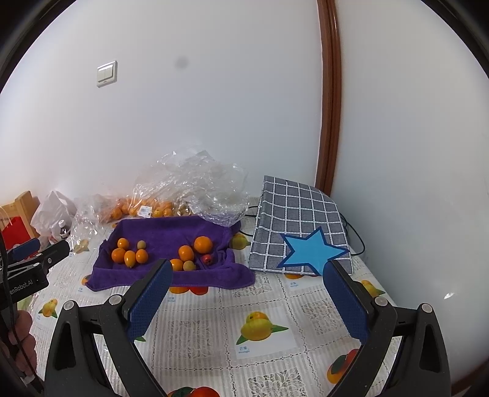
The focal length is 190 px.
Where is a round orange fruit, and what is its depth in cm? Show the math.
Location: (202, 244)
Edges: (193, 244), (212, 244)
Apparent size = 212 − 193 = 19 px
True size ≈ 4.4 cm
Depth = focal length × true size / apparent size = 190 × 4.4 / 19 = 44.0 cm
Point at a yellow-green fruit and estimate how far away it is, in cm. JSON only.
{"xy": [255, 330], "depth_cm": 27.1}
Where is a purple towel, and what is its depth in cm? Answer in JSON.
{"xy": [163, 234], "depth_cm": 48.6}
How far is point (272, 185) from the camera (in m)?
0.578
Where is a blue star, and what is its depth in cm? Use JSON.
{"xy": [311, 251], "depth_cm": 41.8}
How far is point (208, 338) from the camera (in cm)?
25.3
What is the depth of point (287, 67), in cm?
51.4
